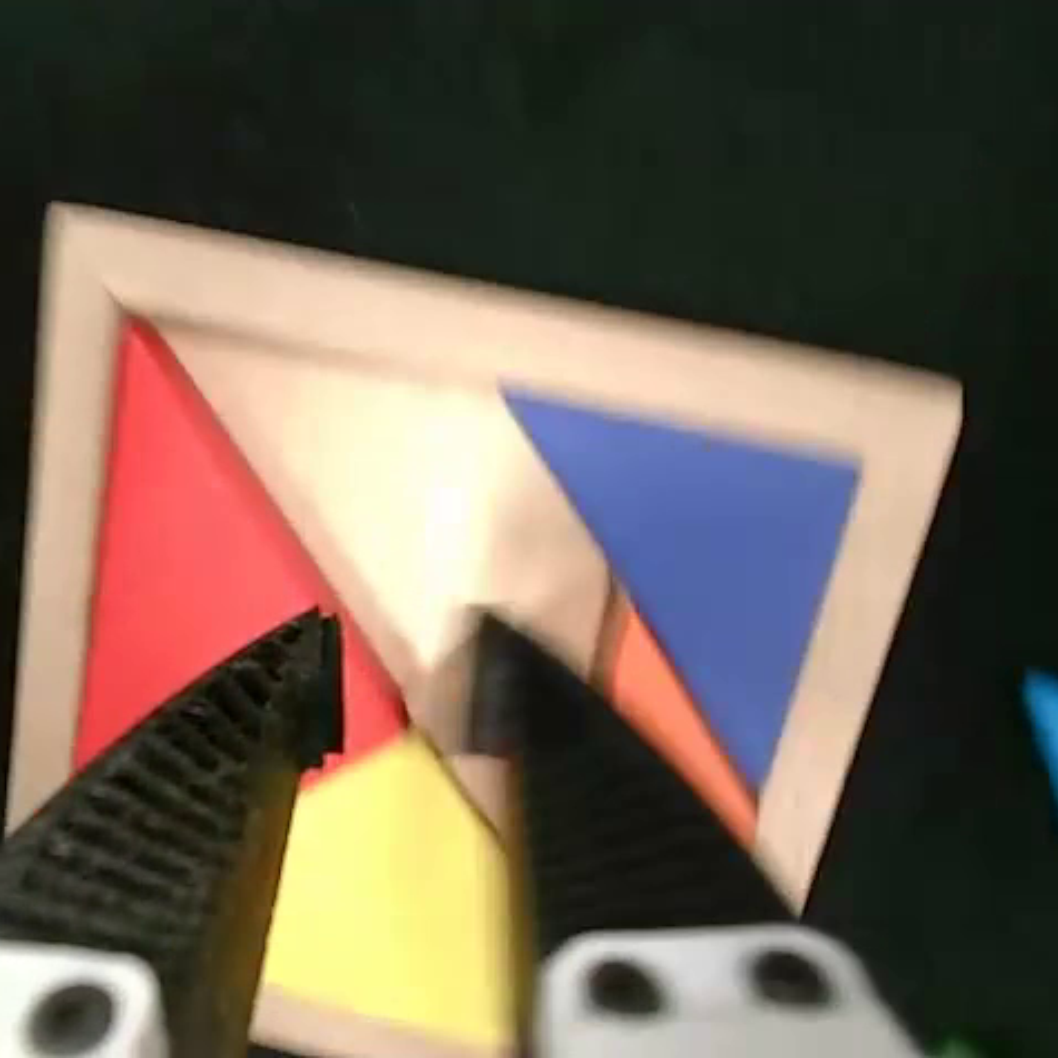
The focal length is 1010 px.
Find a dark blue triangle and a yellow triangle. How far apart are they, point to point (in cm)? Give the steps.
Dark blue triangle: at (691, 513), depth ≈ 15.0 cm
Yellow triangle: at (373, 878), depth ≈ 16.6 cm
Offset in the image plane ≈ 7.7 cm
Depth offset = 16.6 - 15.0 = 1.6 cm
Straight-line distance = √(offset in the image plane² + depth offset²) = √(7.7² + 1.6²) = 7.9 cm
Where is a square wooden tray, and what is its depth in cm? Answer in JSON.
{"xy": [491, 324], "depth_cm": 14.7}
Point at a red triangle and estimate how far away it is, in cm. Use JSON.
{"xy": [183, 546], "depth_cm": 15.6}
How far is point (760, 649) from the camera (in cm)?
15.4
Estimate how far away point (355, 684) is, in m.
0.156
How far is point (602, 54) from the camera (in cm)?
14.1
